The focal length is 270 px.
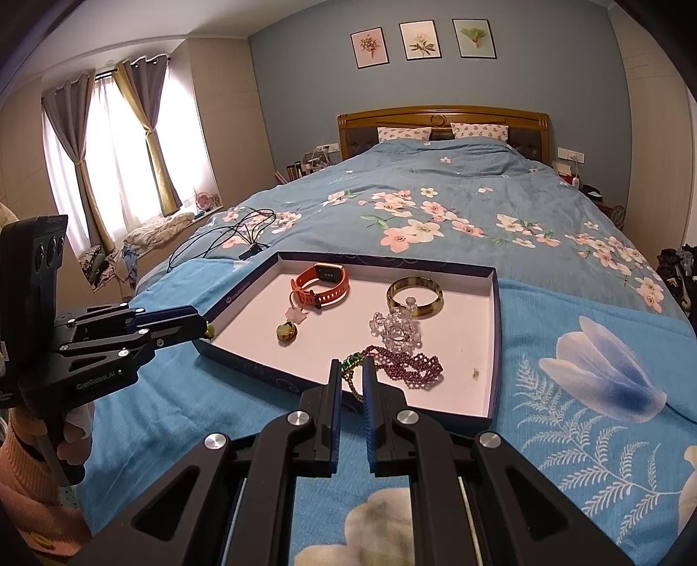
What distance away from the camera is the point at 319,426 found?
0.251 feet

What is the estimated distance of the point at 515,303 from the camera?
9.85 inches

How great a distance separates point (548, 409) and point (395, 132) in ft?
7.06

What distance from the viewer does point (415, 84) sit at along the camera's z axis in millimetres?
1596

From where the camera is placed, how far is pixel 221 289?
0.37m

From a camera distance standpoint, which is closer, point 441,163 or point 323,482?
point 323,482

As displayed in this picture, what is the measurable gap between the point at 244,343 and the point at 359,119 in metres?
2.35

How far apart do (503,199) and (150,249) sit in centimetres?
232.2

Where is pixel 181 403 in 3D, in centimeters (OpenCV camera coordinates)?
(-16.7, 10.1, 21.3)

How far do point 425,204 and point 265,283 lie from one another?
1.898ft

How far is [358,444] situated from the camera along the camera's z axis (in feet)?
0.56

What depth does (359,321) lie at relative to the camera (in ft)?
0.90

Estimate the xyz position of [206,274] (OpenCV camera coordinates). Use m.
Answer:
(-0.262, -0.050, 0.437)

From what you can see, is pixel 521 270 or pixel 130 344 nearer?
pixel 130 344

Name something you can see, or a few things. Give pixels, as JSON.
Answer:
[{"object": "purple bracelet", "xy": [410, 366]}]

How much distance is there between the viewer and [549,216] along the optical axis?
26.42 inches

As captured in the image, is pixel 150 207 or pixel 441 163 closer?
pixel 441 163

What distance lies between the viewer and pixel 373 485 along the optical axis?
143mm
